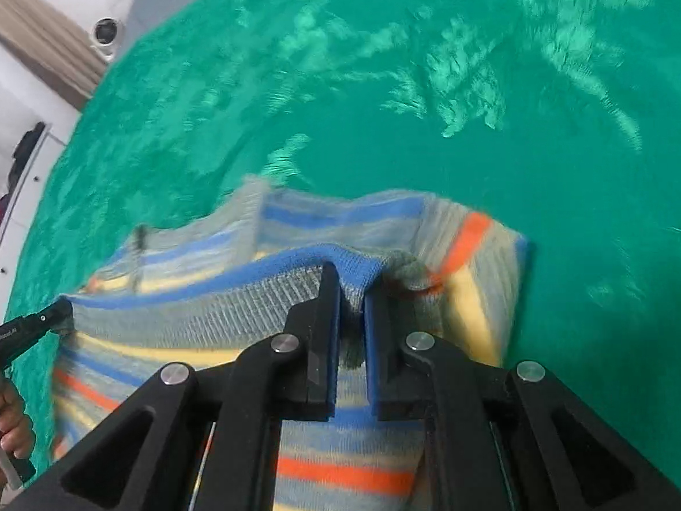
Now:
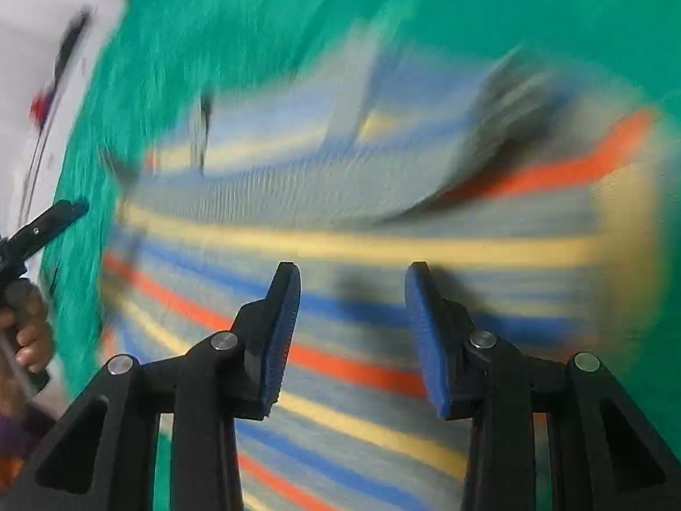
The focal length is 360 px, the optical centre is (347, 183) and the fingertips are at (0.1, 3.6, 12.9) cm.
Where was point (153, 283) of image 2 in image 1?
[96, 394]
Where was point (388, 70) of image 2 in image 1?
[275, 212]
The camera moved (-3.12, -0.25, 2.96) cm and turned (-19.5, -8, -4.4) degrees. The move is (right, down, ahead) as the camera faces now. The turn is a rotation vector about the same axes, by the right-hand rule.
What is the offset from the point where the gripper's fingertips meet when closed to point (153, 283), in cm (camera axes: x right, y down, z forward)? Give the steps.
Same point in image 1: (96, 394)
Lens distortion: too large to triangulate
Depth ≈ 27.8 cm
Right of the camera ≈ -17.3 cm
Down from the camera ≈ 8.9 cm
From the fingertips = (right, down, depth) − fingertips = (-17.3, 8.9, 27.8) − (0.1, 3.6, 12.9) = (-17.4, 5.3, 14.9) cm
Would closing now pinch that exact spot? no
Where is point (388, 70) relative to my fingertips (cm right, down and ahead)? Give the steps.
Same point in image 1: (275, 212)
Lens distortion: small
Corrected for the turn = (275, 212) rotated by (19.5, 8, 4.4) degrees = (328, 84)
Parallax in x = 328 − 388 = -60 px
Pixels from centre = 328 − 347 = -19 px
Depth = (focal length × move right − pixels from centre × move ahead) ÷ parallax = (360 × (-3.12) − (-19) × 2.96) ÷ (-60) = (-1123.2 − (-56.24)) ÷ (-60) = -1066.96 ÷ (-60) = 17.8 cm
Right of the camera ≈ 2.1 cm
Down from the camera ≈ -5.8 cm
From the fingertips = (right, down, depth) − fingertips = (2.1, -5.8, 17.8) − (0.1, 3.6, 12.9) = (2.0, -9.4, 4.9) cm
Would closing now pinch that exact spot? no
